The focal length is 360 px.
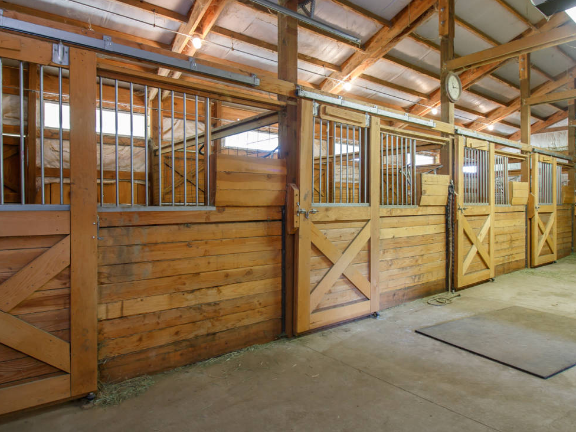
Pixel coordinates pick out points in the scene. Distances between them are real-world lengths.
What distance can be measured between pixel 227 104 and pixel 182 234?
687cm

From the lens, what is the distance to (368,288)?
3.96m

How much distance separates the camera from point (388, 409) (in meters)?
2.13

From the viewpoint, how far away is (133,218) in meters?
2.43

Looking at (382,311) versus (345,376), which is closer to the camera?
(345,376)

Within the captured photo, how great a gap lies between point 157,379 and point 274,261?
4.16 ft

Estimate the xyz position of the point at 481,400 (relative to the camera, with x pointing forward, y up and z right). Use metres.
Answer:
(2.23, -1.13, 1.19)

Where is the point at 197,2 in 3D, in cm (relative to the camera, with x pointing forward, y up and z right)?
(559, 328, -139)

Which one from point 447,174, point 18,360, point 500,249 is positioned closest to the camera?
point 18,360

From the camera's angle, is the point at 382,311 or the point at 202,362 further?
the point at 382,311

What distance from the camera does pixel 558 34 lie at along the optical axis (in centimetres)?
463

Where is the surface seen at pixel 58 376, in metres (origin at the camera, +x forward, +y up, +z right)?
(2.14, -0.94, -1.34)

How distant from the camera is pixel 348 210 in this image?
371cm

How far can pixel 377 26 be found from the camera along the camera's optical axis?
708 centimetres

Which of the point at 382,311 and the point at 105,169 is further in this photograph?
the point at 105,169

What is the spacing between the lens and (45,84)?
689 cm

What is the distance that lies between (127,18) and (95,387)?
5.60 m

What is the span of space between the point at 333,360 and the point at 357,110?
8.12 feet

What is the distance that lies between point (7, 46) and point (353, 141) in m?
2.90

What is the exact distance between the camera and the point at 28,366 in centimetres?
208

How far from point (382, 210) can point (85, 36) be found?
10.4 feet

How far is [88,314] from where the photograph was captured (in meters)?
2.24

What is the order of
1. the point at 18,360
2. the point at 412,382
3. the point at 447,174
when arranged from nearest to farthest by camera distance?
the point at 18,360 → the point at 412,382 → the point at 447,174
